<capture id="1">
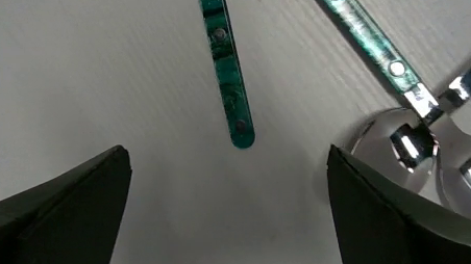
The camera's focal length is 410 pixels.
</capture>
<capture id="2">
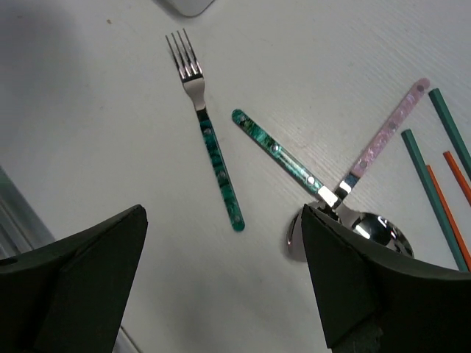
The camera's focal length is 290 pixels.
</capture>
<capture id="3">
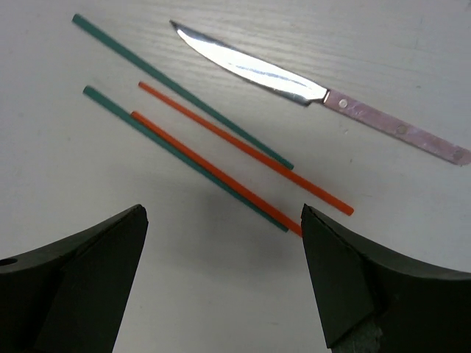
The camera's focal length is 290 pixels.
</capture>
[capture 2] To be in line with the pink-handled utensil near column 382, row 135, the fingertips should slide 143 millimeters to the right.
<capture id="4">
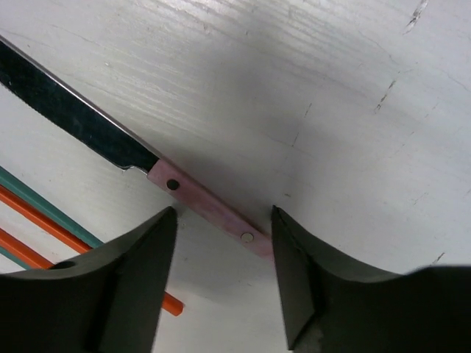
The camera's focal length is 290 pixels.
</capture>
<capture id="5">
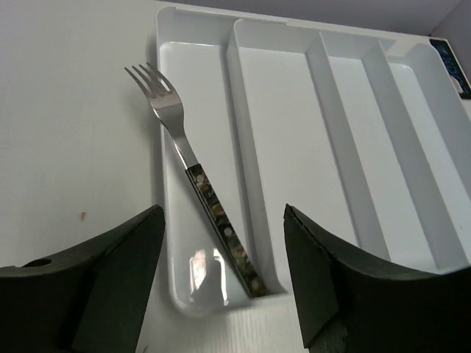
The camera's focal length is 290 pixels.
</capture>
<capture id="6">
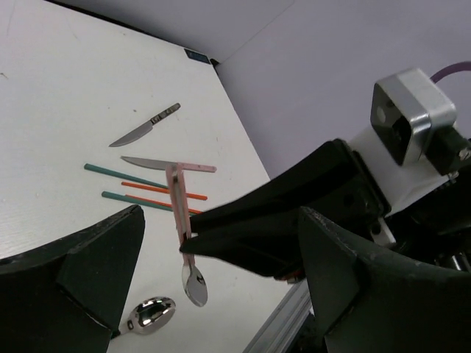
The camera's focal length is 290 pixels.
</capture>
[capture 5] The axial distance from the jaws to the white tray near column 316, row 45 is 249 millimeters.
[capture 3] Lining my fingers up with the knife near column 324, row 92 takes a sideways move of 69 millimeters to the right.
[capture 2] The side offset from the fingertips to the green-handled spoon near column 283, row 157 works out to 52 millimeters to the right.
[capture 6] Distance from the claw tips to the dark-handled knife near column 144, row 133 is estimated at 435 millimeters.
